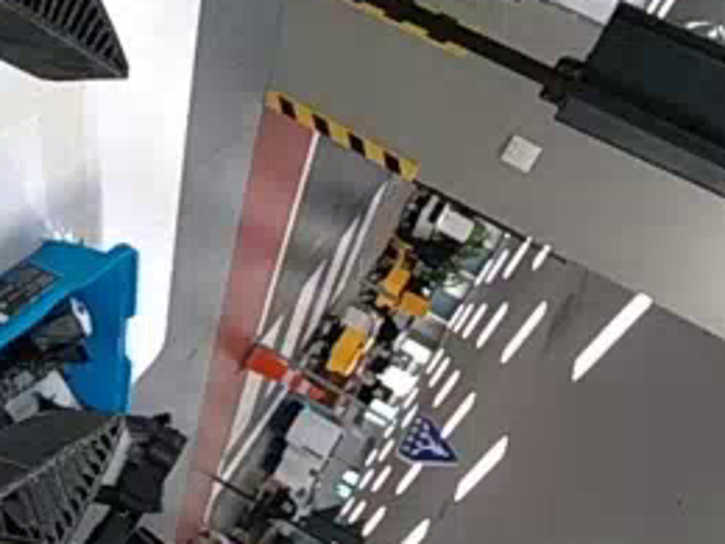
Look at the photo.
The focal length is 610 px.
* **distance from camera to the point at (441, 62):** 238 centimetres
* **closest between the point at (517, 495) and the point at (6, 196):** the point at (6, 196)
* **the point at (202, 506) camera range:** 664 centimetres
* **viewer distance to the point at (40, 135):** 47 centimetres
